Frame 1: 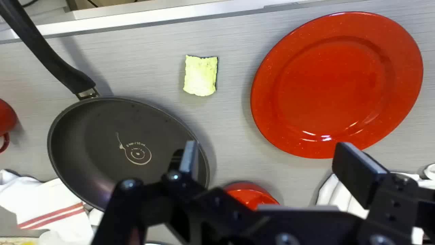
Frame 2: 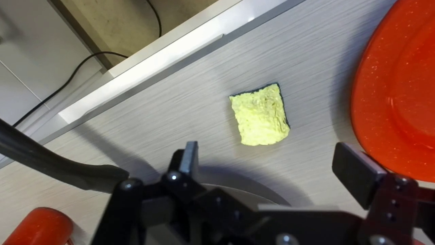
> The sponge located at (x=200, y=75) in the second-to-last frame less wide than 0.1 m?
yep
